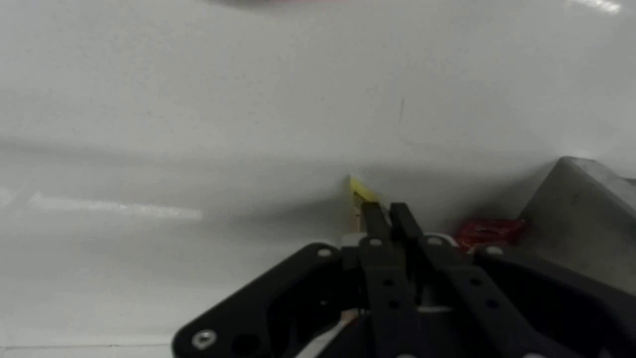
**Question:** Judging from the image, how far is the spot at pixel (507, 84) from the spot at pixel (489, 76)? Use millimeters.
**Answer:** Approximately 10 millimeters.

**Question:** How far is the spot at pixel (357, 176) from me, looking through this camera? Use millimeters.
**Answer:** 173 millimeters.

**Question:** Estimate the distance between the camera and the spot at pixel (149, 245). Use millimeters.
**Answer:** It's 181 millimeters away.

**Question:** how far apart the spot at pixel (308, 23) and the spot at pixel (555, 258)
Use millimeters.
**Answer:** Estimated: 164 millimeters.

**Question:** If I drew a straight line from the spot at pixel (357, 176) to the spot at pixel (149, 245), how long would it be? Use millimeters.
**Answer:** Best guess: 108 millimeters.

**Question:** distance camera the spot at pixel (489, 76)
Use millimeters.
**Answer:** It's 150 millimeters away.

